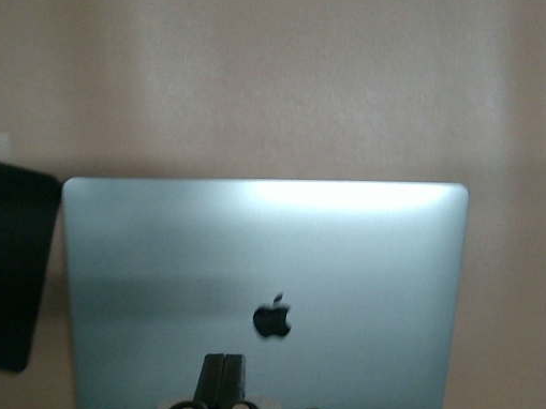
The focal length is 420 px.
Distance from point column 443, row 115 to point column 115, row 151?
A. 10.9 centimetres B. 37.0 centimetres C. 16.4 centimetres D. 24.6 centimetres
D.
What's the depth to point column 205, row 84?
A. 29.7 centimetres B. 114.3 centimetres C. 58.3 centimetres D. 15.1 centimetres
A.
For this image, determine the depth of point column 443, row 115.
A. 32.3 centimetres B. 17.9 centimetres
A.
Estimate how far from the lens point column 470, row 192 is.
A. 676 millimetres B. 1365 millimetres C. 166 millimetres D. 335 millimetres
D.
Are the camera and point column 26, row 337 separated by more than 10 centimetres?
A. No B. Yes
B.
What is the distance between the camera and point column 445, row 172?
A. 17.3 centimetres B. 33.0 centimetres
B.
